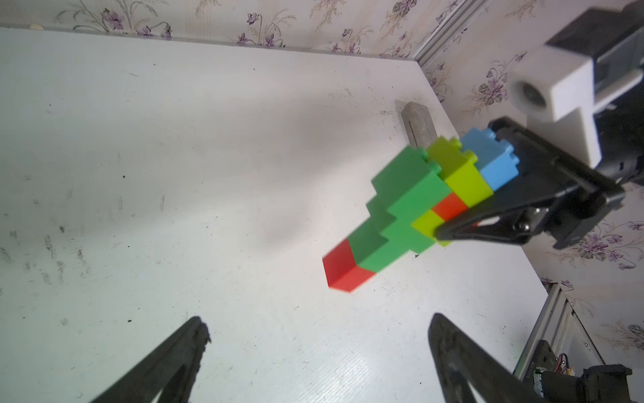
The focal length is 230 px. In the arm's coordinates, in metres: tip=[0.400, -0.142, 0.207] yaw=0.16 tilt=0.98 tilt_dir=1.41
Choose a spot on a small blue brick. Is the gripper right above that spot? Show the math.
Small blue brick: pixel (497, 161)
Where the gripper would land: (244, 317)
Error right in the image ≈ 0.113 m
Error up in the image ≈ 0.088 m
Image right, in the arm's axes = (cos(yaw), sin(yaw)) = (cos(0.16), sin(0.16)) = (0.987, 0.159)
Image up, in the arm's axes = (-sin(yaw), cos(yaw)) = (-0.159, 0.987)
Move = error right × image right + error up × image up = 0.113 × (0.987, 0.159) + 0.088 × (-0.159, 0.987) = (0.098, 0.105) m
Goal = tip + move = (0.400, -0.142) + (0.098, 0.105) = (0.498, -0.037) m
Length of the move = √(0.098² + 0.105²) = 0.144 m
Lined up (within 0.02 m)? 0.144 ≥ 0.02, so no
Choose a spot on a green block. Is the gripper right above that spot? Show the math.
Green block: pixel (376, 252)
Where the gripper would land: (244, 317)
Error right in the image ≈ 0.082 m
Error up in the image ≈ 0.048 m
Image right, in the arm's axes = (cos(yaw), sin(yaw)) = (cos(0.16), sin(0.16)) = (0.987, 0.159)
Image up, in the arm's axes = (-sin(yaw), cos(yaw)) = (-0.159, 0.987)
Move = error right × image right + error up × image up = 0.082 × (0.987, 0.159) + 0.048 × (-0.159, 0.987) = (0.073, 0.060) m
Goal = tip + move = (0.400, -0.142) + (0.073, 0.060) = (0.473, -0.082) m
Length of the move = √(0.073² + 0.060²) = 0.094 m
Lined up (within 0.02 m)? 0.094 ≥ 0.02, so no
